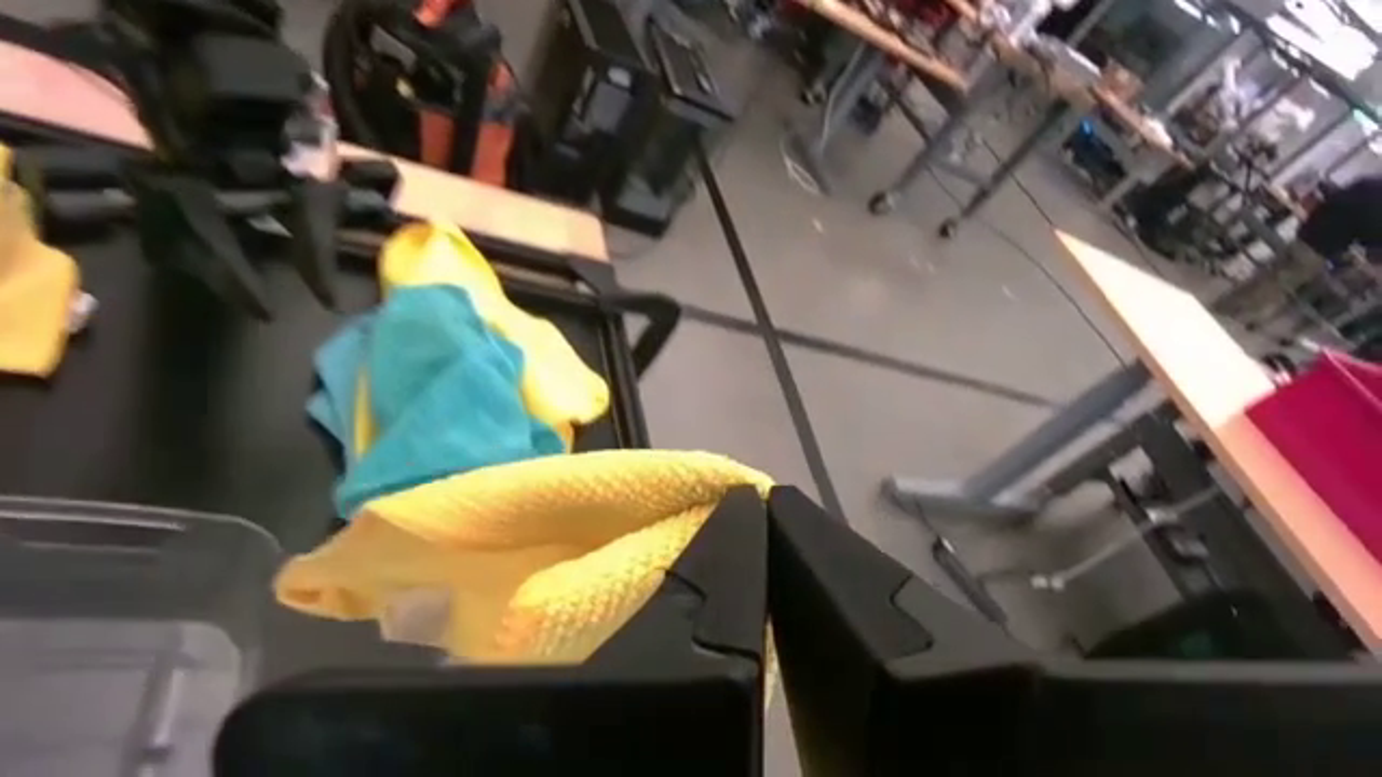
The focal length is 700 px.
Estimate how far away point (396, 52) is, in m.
1.55
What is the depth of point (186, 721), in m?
0.38
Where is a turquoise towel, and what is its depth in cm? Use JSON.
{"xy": [458, 428], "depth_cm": 49.0}
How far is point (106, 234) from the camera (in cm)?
52.8
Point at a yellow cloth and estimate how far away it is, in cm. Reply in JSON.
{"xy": [530, 547], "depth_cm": 12.5}
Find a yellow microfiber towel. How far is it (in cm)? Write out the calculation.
Location: (428, 255)
Endpoints: (391, 236), (603, 413)
Span in pixels = √((603 - 391)² + (413 - 236)²) = 276 px
Actual span ≈ 24.6 cm
Depth = focal length × actual span / span in pixels = 700 × 24.6 / 276 = 62.4 cm
